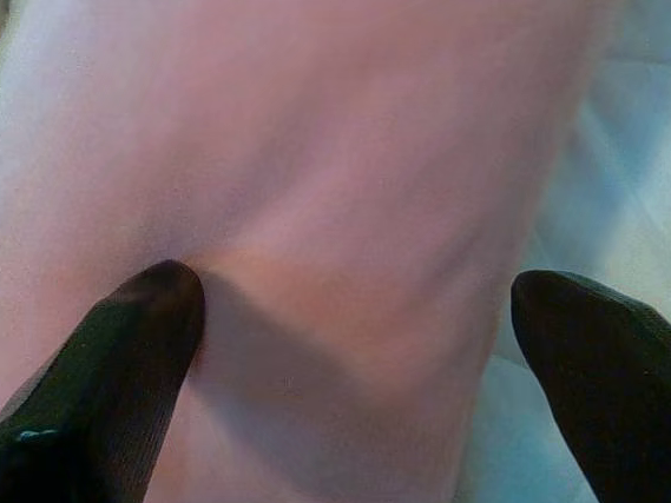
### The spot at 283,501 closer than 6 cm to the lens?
No

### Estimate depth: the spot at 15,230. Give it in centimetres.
About 10 cm

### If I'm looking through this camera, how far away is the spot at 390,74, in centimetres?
About 10 cm

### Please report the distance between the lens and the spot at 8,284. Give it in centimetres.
About 10 cm

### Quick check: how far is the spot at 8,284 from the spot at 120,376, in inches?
About 2 in

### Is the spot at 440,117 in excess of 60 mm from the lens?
Yes

